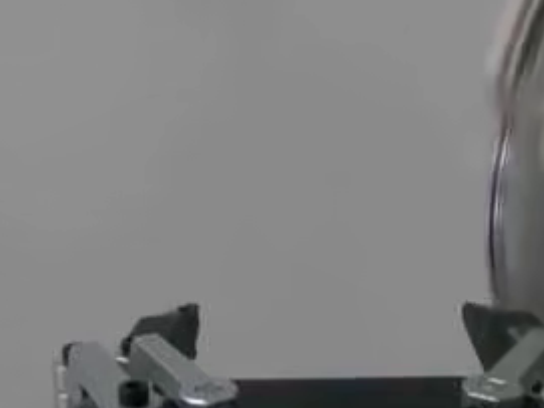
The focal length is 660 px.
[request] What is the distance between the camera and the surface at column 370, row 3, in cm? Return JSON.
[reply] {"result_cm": 58.8}
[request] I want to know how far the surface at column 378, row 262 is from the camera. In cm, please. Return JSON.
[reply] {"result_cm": 62.5}
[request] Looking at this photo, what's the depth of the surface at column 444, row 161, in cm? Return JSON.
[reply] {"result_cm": 61.1}
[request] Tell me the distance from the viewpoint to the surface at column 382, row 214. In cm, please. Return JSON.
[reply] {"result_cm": 61.8}
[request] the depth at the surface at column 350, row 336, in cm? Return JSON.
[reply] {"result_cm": 63.6}
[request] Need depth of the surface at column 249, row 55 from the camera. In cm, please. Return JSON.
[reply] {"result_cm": 59.9}
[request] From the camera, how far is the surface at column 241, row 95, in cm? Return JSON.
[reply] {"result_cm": 60.4}
